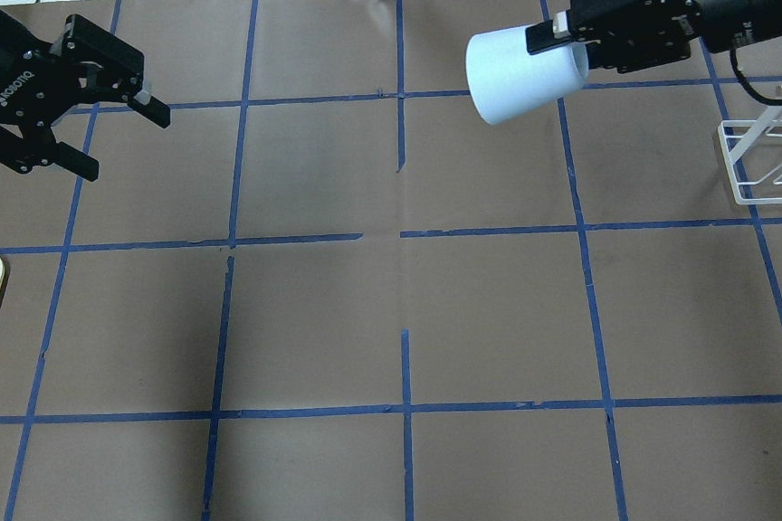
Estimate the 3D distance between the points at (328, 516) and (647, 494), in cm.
37.2
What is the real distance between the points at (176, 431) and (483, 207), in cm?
50.3
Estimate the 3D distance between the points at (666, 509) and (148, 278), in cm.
71.4
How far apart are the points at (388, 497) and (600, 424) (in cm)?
26.9
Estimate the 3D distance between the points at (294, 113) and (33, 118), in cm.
51.9
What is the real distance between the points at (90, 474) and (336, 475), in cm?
30.3
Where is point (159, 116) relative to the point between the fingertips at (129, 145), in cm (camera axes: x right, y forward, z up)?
3.7, -3.0, 1.9
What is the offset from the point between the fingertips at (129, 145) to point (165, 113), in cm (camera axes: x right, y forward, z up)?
4.1, -3.0, 2.1
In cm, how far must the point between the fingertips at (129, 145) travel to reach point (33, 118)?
7.6
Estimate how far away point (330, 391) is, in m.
0.797
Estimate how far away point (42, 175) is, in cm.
95.4
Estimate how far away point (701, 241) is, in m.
0.856
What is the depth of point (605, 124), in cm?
93.9
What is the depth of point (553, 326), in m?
0.819
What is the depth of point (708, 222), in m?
0.865
